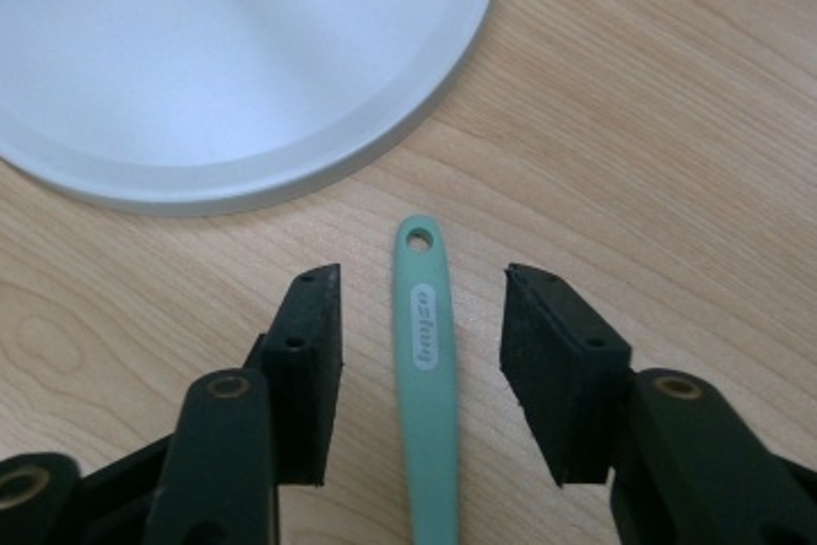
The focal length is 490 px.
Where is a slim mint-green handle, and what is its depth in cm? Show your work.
Position in the image: (425, 375)
Endpoints: (395, 381), (456, 378)
Size in the image = √((456 - 395)² + (381 - 378)²) = 61 px
Physical size ≈ 1.7 cm
Distance from the camera = focal length · physical size / size in the image = 490 · 1.7 / 61 = 13.7 cm
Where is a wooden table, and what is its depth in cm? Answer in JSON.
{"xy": [700, 148], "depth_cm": 15.9}
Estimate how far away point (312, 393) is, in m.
0.075
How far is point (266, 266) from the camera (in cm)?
15.5
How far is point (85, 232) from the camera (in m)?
0.158
